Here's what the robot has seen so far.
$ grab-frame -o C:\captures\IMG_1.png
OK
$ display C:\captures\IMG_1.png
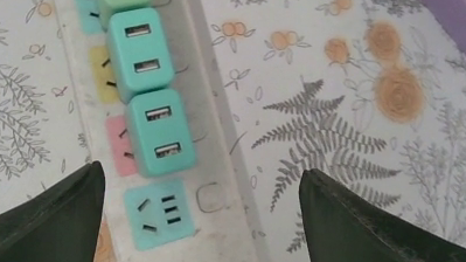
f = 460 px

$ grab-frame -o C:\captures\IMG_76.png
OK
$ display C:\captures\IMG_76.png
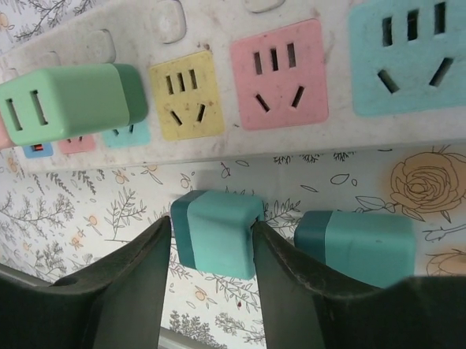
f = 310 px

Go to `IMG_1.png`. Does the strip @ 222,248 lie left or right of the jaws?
Right.

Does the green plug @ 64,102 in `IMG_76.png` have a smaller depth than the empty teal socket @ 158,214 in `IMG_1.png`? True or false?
True.

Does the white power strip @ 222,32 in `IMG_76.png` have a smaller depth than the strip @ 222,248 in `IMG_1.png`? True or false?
True.

